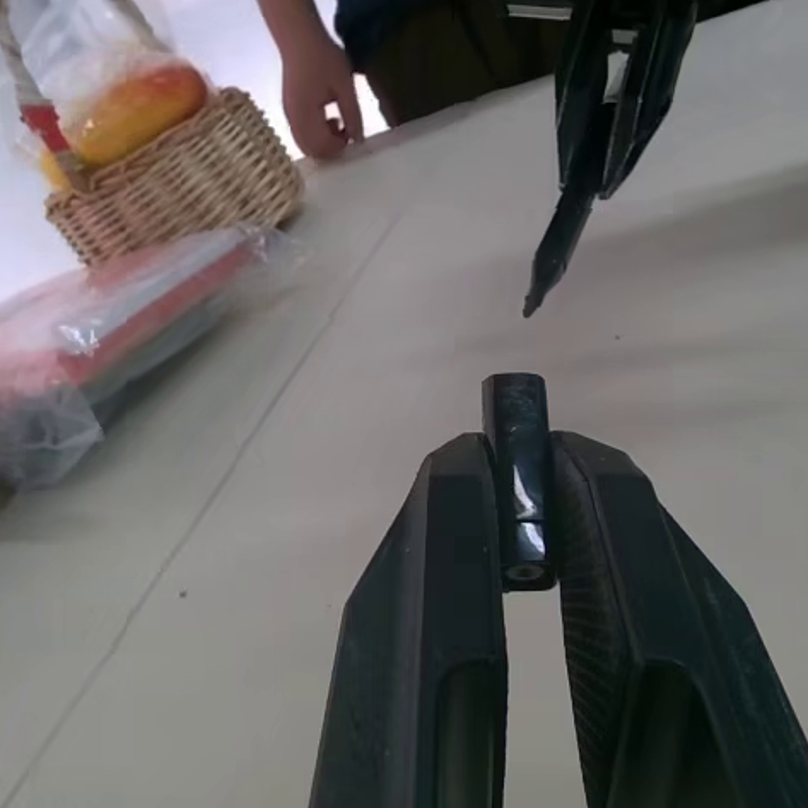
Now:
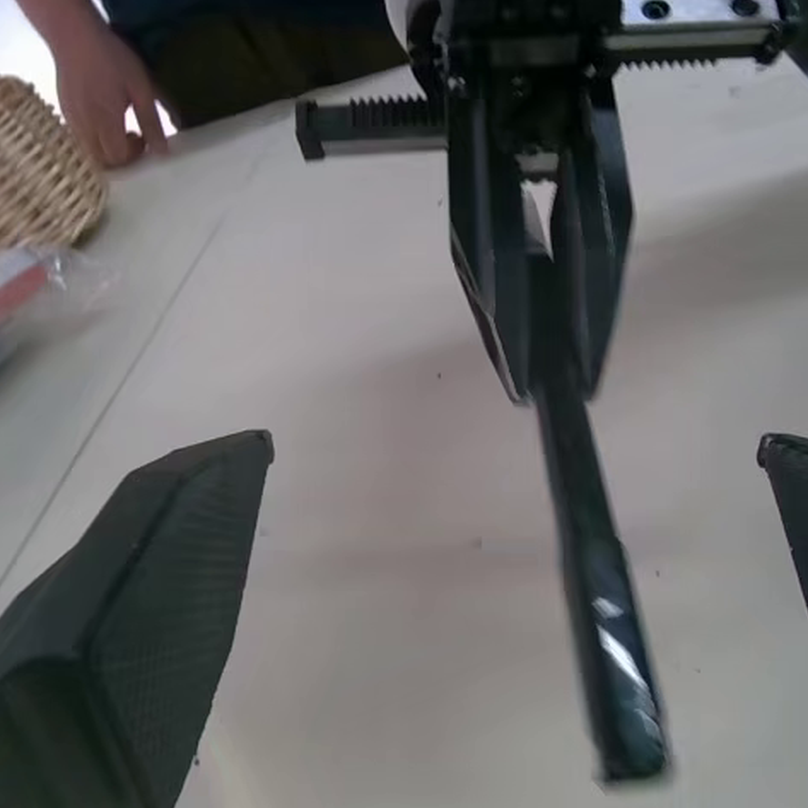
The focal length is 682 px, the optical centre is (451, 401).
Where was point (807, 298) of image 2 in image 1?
out of view
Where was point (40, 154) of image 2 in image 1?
[251, 151]
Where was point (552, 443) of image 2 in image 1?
moved
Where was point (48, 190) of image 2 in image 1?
[255, 183]
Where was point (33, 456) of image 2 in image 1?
[236, 404]
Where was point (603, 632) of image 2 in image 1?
moved
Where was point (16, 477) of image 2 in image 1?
[221, 420]
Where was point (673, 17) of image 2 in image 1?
out of view
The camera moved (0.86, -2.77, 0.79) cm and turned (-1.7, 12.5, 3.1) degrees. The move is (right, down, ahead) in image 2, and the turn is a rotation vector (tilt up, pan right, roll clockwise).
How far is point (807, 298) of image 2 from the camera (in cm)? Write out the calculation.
In image 1: out of view, so can't triangulate
Estimated depth ≈ 25.5 cm
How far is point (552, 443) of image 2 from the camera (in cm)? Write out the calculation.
In image 1: it moved, so can't triangulate
Estimated depth ≈ 12.0 cm
